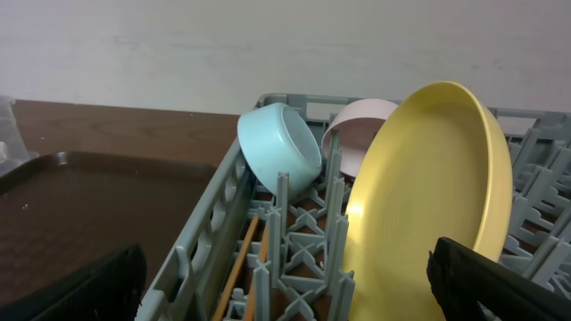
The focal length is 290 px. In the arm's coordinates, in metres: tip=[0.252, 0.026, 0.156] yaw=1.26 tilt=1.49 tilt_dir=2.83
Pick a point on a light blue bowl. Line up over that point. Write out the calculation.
Light blue bowl: at (278, 144)
Spot straight below the gripper: below the image
Offset right in the image ≈ -0.005 m
Offset up in the image ≈ 0.204 m
Image right, in the arm's axes = (cos(yaw), sin(yaw)) = (cos(1.26), sin(1.26)) = (0.306, 0.952)
Image up, in the arm's axes = (-sin(yaw), cos(yaw)) = (-0.952, 0.306)
Move = offset right · image right + offset up · image up = -0.005 · (0.306, 0.952) + 0.204 · (-0.952, 0.306) = (-0.196, 0.058) m
New position = tip + move = (0.252, 0.026) + (-0.196, 0.058) = (0.056, 0.084) m
Distance to move = √((-0.196)² + 0.058²) = 0.204 m
Lined up before the move (within 0.02 m)? 0.204 ≥ 0.02, so no
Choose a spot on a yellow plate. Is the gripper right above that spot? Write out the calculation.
Yellow plate: at (431, 193)
Spot straight below the gripper: below the image
Offset right in the image ≈ 0.106 m
Offset up in the image ≈ 0.102 m
Image right, in the arm's axes = (cos(yaw), sin(yaw)) = (cos(1.26), sin(1.26)) = (0.306, 0.952)
Image up, in the arm's axes = (-sin(yaw), cos(yaw)) = (-0.952, 0.306)
Move = offset right · image right + offset up · image up = 0.106 · (0.306, 0.952) + 0.102 · (-0.952, 0.306) = (-0.065, 0.132) m
New position = tip + move = (0.252, 0.026) + (-0.065, 0.132) = (0.187, 0.158) m
Distance to move = √((-0.065)² + 0.132²) = 0.147 m
Lined up (within 0.02 m)? 0.147 ≥ 0.02, so no
